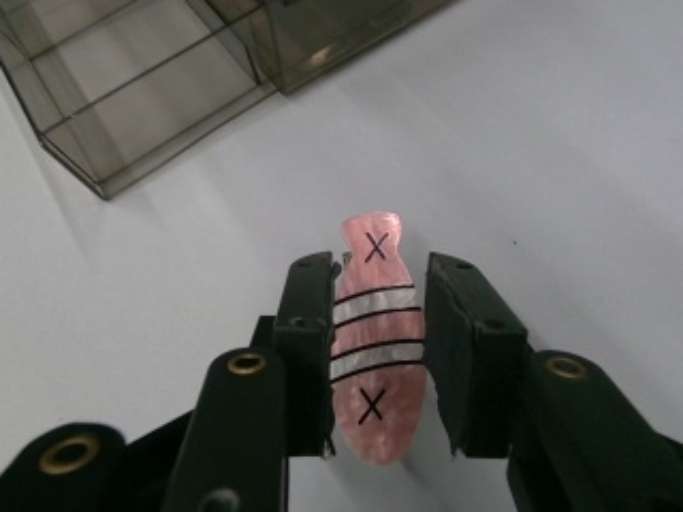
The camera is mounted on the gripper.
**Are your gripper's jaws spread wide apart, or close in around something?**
Close in around something

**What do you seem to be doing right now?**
Grasping a pink fish-shaped object

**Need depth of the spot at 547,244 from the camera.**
0.138 m

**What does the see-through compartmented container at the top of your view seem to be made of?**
It seems to be made of smoky, transparent plastic.

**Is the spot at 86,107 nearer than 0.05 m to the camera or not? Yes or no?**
no

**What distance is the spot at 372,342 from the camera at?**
0.088 m

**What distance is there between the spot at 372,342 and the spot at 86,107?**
0.104 m

